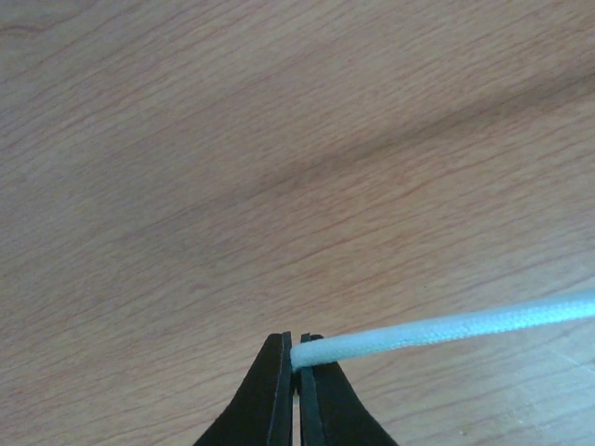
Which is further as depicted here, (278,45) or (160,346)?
(160,346)

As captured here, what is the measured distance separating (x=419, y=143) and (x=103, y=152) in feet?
0.37

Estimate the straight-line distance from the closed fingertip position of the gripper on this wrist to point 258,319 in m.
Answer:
0.04

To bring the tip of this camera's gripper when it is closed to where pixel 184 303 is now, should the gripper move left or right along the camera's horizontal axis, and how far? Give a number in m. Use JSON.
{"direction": "left", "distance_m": 0.042}

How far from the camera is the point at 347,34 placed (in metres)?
0.12

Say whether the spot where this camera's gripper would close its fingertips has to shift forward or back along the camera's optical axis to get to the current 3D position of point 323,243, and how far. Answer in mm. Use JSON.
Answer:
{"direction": "forward", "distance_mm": 29}

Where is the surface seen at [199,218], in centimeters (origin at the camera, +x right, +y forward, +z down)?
(-3.4, 13.2, -0.2)

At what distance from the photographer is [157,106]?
13.0 cm

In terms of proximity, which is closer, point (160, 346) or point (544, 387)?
point (544, 387)

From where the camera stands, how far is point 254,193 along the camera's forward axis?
0.416ft

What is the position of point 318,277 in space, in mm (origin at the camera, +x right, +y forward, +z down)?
(8, 126, 18)

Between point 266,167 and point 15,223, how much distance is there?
109 mm

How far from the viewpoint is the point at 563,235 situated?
0.360ft

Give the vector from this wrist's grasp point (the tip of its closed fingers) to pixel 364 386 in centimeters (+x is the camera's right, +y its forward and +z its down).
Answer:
(2.4, 3.2, 2.2)

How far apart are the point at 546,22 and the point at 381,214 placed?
0.237 feet

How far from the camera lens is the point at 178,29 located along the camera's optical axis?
12.5cm

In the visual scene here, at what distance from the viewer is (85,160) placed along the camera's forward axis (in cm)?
13.8

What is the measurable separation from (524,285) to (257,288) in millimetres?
88

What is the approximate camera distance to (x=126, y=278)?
0.14 m

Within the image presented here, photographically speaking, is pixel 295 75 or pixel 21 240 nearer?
pixel 295 75

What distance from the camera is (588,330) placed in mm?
112

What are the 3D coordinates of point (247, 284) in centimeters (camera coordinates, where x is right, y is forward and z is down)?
(-1.7, 13.1, 2.2)

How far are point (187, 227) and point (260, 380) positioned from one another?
0.08 m

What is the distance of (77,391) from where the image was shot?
5.96 inches

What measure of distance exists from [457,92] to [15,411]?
21.8 cm
